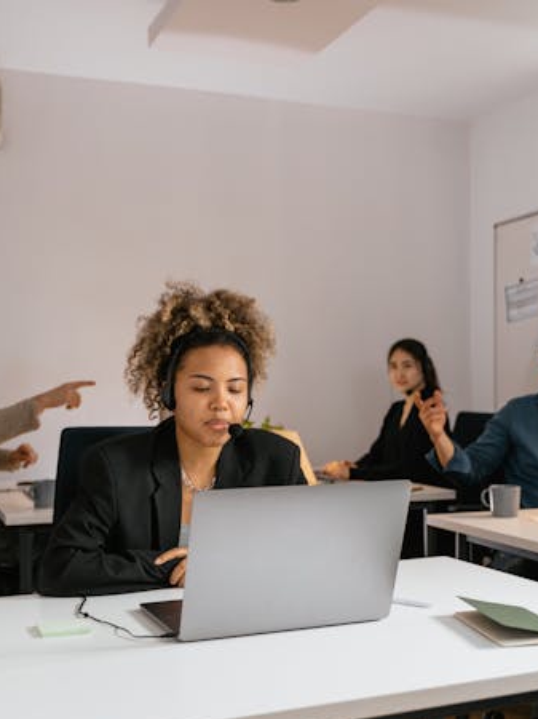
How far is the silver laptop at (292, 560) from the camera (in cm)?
140.8
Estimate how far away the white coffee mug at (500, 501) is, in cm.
276.0
